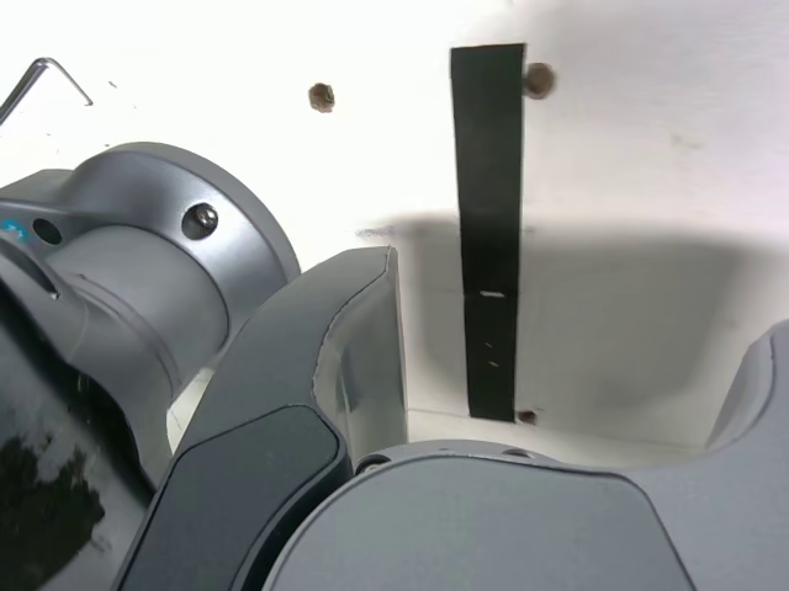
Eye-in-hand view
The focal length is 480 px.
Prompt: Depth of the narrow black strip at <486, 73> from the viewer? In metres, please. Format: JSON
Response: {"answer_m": 0.132}

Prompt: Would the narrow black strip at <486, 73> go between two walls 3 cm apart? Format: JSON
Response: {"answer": true}

